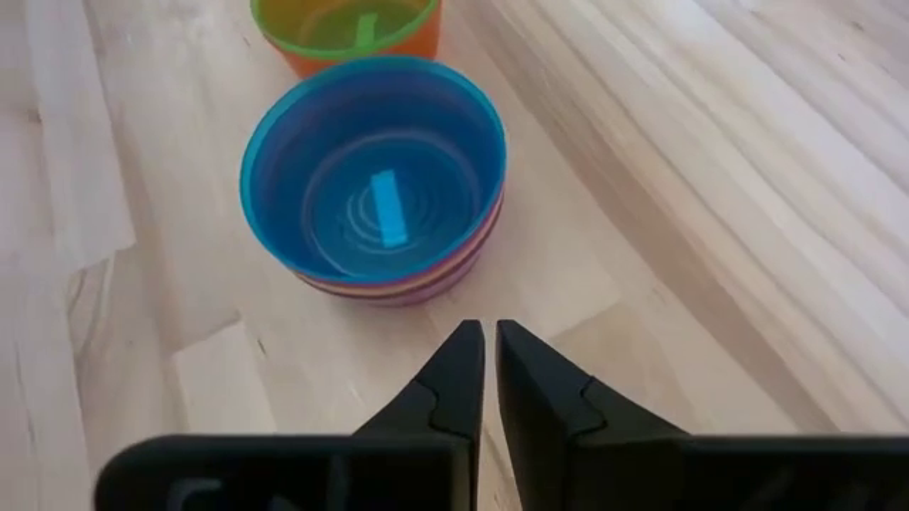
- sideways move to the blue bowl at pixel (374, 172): 5 cm to the left
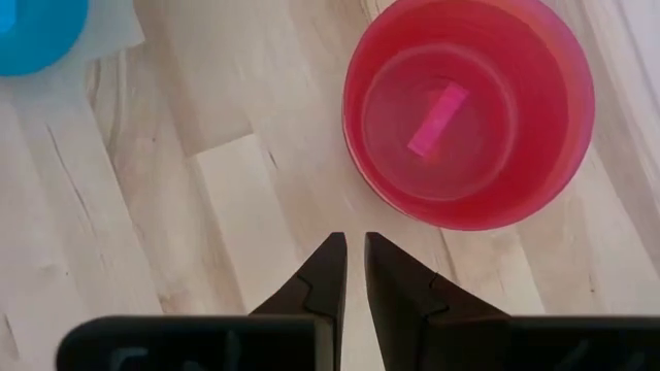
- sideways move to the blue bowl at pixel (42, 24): 19 cm to the left
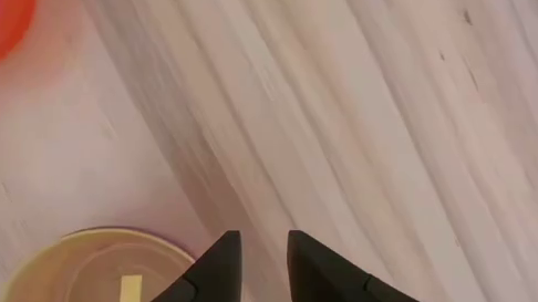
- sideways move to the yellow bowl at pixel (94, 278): 10 cm to the left
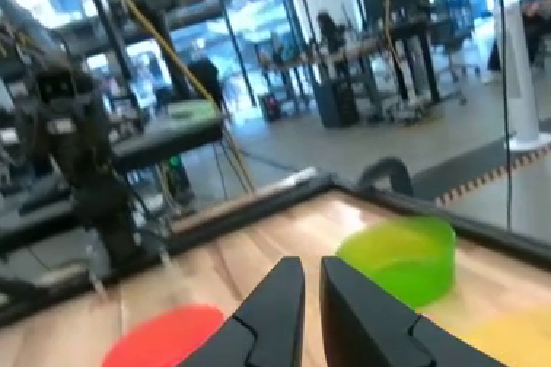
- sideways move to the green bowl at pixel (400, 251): 13 cm to the right
